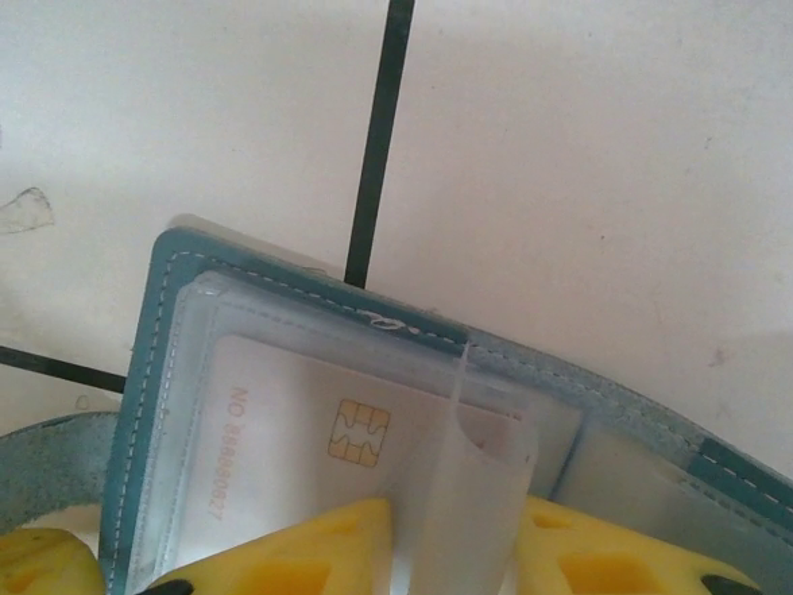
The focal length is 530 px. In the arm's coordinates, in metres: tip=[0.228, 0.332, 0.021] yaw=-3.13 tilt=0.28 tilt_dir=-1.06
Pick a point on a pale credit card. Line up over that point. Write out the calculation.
Pale credit card: at (290, 425)
Going straight down, the gripper lands at: (442, 526)
Error right in the image: about -0.026 m
Error up in the image: about 0.018 m
Image right, in the arm's axes = (cos(yaw), sin(yaw)) = (cos(-3.13), sin(-3.13)) = (-1.000, -0.012)
Image up, in the arm's axes = (-sin(yaw), cos(yaw)) = (0.012, -1.000)
Move = error right * image right + error up * image up = -0.026 * (-1.000, -0.012) + 0.018 * (0.012, -1.000) = (0.026, -0.018) m
Goal = tip + move = (0.228, 0.332) + (0.026, -0.018) = (0.254, 0.314) m
Distance to move = sqrt(0.026^2 + (-0.018)^2) = 0.032 m
Lined up to begin with (within 0.02 m)? 0.032 >= 0.02, so no
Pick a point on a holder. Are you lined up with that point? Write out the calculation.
Holder: at (142, 366)
Going straight down, the gripper lands at: (442, 526)
Error right in the image: about -0.056 m
Error up in the image: about 0.027 m
Image right, in the arm's axes = (cos(yaw), sin(yaw)) = (cos(-3.13), sin(-3.13)) = (-1.000, -0.012)
Image up, in the arm's axes = (-sin(yaw), cos(yaw)) = (0.012, -1.000)
Move = error right * image right + error up * image up = -0.056 * (-1.000, -0.012) + 0.027 * (0.012, -1.000) = (0.056, -0.026) m
Goal = tip + move = (0.228, 0.332) + (0.056, -0.026) = (0.284, 0.306) m
Distance to move = sqrt(0.056^2 + (-0.026)^2) = 0.062 m
Lined up (within 0.02 m)? 0.062 >= 0.02, so no
